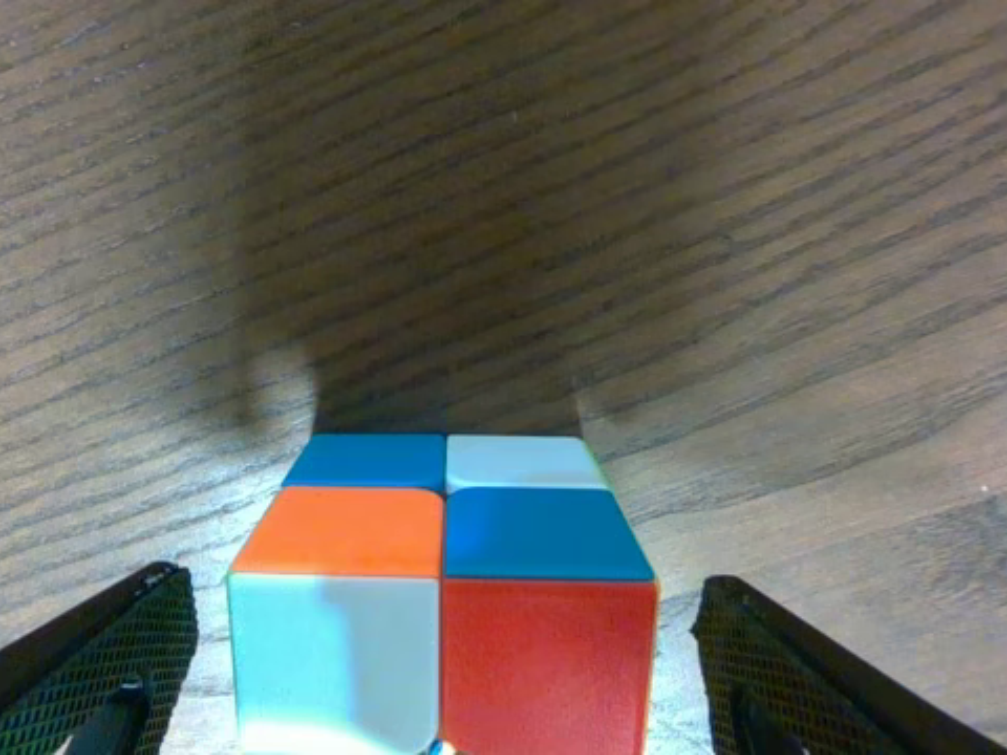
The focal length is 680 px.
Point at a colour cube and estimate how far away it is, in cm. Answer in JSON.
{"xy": [443, 619], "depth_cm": 7.5}
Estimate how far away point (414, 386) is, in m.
0.123
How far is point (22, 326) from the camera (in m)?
0.122
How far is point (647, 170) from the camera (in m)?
0.113
